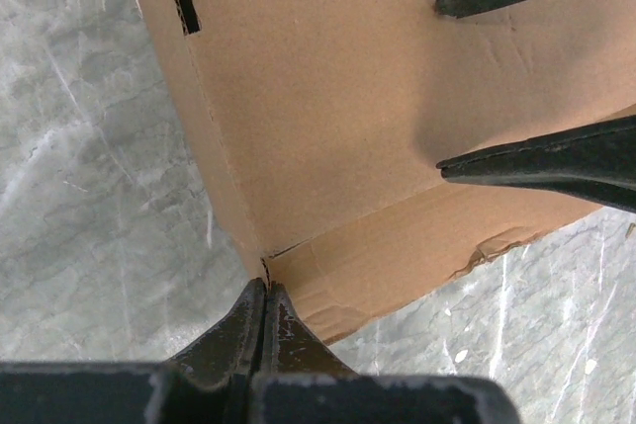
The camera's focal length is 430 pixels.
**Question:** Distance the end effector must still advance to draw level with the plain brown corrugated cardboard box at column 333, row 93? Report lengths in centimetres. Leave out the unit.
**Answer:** 2.5

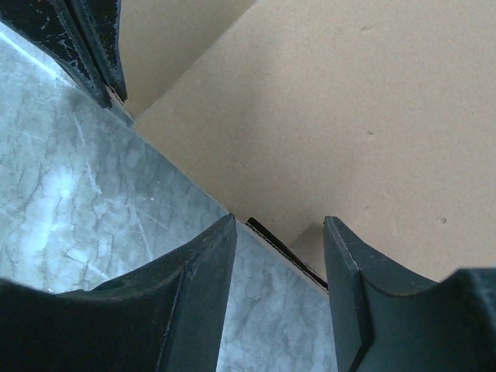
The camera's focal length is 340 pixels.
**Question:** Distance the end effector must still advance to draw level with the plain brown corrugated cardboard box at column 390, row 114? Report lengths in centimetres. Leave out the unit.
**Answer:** 4.7

